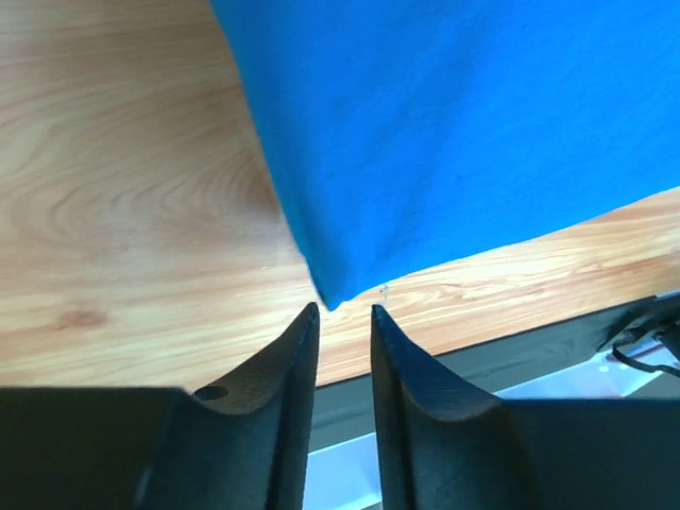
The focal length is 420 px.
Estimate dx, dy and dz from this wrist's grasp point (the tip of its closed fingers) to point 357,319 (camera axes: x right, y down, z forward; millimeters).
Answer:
(7, 12, 72)

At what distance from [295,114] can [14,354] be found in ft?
0.46

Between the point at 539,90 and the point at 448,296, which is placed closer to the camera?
the point at 539,90

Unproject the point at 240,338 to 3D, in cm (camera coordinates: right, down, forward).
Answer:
(-5.0, 3.8, 19.6)

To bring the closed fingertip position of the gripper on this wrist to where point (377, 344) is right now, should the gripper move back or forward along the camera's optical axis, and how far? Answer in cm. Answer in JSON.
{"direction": "back", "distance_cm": 2.6}

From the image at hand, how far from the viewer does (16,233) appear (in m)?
0.12

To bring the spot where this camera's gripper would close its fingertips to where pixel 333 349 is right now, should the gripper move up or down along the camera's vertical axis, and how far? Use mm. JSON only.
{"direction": "down", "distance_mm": 32}

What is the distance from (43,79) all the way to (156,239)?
0.06 m

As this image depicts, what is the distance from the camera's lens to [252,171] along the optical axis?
12.8cm

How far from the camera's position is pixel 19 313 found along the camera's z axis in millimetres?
138

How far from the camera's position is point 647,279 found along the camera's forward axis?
34.3 centimetres

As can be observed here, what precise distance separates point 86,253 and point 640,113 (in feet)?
0.58

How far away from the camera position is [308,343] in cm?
11.5

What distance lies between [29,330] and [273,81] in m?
0.13

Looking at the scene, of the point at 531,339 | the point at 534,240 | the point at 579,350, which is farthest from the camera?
the point at 579,350

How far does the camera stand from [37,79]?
0.09 meters

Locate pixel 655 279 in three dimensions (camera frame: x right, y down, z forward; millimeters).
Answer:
(263, 19, 350)

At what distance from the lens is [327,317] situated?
0.21 meters

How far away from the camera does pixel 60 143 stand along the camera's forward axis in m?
0.10

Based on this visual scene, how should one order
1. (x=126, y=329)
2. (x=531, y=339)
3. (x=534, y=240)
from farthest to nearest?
1. (x=531, y=339)
2. (x=534, y=240)
3. (x=126, y=329)

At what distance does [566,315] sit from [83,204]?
0.34 m

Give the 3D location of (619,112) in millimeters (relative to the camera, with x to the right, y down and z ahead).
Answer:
(81, -43, 122)

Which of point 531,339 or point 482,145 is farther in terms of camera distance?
point 531,339

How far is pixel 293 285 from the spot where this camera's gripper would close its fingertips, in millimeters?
38

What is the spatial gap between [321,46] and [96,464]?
0.09 meters

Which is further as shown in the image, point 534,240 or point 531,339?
point 531,339

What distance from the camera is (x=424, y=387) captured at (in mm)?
77
